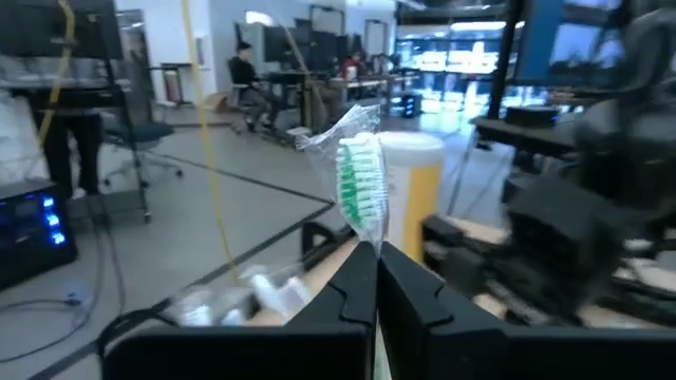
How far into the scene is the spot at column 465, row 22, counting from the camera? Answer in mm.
4827 millimeters
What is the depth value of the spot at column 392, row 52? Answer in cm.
514.3 centimeters
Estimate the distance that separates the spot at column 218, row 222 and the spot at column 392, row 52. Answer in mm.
3882 millimeters
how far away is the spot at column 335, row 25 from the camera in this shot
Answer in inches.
202.9 inches
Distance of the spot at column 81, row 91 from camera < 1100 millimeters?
no
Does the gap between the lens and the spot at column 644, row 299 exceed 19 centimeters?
yes
